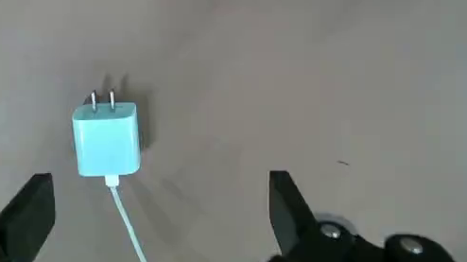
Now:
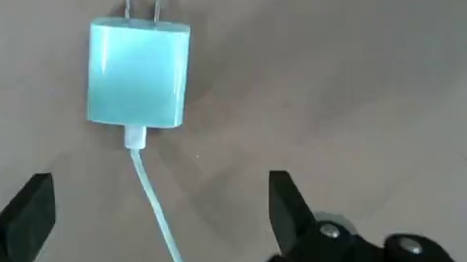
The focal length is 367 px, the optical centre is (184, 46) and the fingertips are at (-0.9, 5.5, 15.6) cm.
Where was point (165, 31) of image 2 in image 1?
[119, 118]
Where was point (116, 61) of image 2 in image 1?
[92, 140]
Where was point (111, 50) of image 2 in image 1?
[87, 133]
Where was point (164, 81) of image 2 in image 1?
[124, 147]
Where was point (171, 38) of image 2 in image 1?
[123, 121]
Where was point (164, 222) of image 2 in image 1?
[134, 237]
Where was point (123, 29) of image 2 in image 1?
[93, 121]
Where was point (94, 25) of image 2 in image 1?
[74, 119]
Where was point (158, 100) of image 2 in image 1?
[122, 159]
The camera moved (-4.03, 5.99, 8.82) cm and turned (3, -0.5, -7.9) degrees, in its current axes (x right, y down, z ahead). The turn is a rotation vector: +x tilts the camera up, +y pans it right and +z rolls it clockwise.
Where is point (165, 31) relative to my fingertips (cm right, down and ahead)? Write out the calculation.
In image 1: (119, 118)
Lens distortion: small
Without the rotation = (119, 118) rotated by (-3, 0.5, 7.9) degrees = (111, 128)
Shift in y = 128 - 31 = 97 px
Pixels from centre = 128 - 46 = 82 px
Depth = (focal length * move down - pixels from centre * move ahead) / shift = (367 * 5.99 - 82 * 8.82) / 97 = (2198.33 - 723.24) / 97 = 1475.09 / 97 = 15.2 cm
Right of the camera = (x - centre x) * depth / focal length = (165 - 184) * 15.2 / 367 = -0.8 cm
Down from the camera = (y - centre y) * depth / focal length = (31 - 46) * 15.2 / 367 = -0.6 cm
From the fingertips = (right, down, depth) - fingertips = (-0.8, -0.6, 15.2) - (-0.9, 5.5, 15.6) = (0.1, -6.1, -0.4) cm
Would closing now pinch that exact spot? no
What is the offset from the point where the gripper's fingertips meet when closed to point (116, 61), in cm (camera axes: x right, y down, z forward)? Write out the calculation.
In image 1: (92, 140)
Lens distortion: small
Without the rotation = (92, 140) rotated by (-3, 0.5, 7.9) degrees = (81, 147)
Shift in y = 147 - 61 = 86 px
Pixels from centre = 147 - 46 = 101 px
Depth = (focal length * move down - pixels from centre * move ahead) / shift = (367 * 5.99 - 101 * 8.82) / 86 = (2198.33 - 890.82) / 86 = 1307.51 / 86 = 15.2 cm
Right of the camera = (x - centre x) * depth / focal length = (116 - 184) * 15.2 / 367 = -2.8 cm
Down from the camera = (y - centre y) * depth / focal length = (61 - 46) * 15.2 / 367 = 0.6 cm
From the fingertips = (right, down, depth) - fingertips = (-2.8, 0.6, 15.2) - (-0.9, 5.5, 15.6) = (-1.9, -4.9, -0.4) cm
Would closing now pinch that exact spot? no
